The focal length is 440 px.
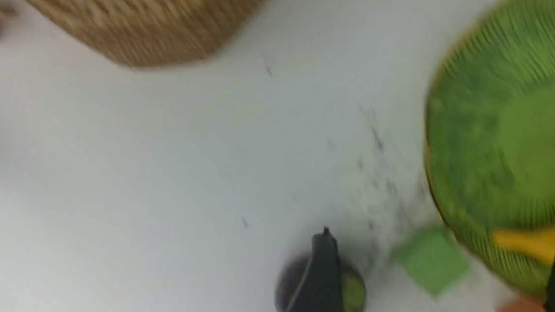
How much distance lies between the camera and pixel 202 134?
13.50 inches

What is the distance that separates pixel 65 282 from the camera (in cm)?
33.6

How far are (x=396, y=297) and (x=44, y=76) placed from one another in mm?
320

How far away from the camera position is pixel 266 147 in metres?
0.343

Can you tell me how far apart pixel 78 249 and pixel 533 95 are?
1.212 ft

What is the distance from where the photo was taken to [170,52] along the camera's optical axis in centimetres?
30.6

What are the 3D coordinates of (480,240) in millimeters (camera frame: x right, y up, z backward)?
(145, -60, -318)

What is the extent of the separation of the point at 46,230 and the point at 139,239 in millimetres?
71

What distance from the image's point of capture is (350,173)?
13.55 inches

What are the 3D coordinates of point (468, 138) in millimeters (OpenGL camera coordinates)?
(146, 13, -342)

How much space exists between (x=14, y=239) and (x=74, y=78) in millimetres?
131

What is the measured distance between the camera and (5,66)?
34.2cm

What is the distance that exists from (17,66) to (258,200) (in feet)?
0.700

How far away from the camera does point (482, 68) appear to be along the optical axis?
34.3cm

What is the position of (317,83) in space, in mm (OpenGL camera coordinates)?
(31, 57, -347)

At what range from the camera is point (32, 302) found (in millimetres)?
335

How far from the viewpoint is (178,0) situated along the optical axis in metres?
0.228

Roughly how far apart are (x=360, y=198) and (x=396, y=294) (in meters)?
0.079
